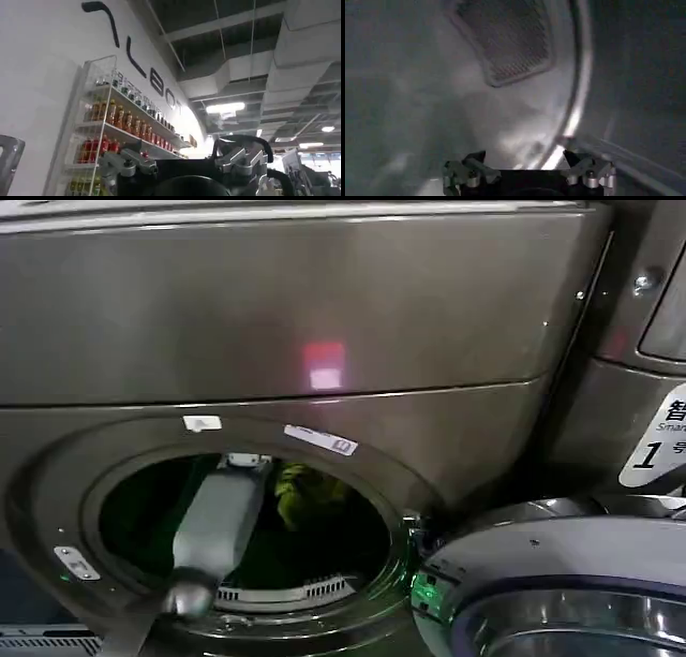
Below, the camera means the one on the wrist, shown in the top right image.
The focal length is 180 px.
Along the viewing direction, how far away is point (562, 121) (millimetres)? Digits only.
242
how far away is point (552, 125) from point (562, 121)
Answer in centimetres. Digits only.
1.4
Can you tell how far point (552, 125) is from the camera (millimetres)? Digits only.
242
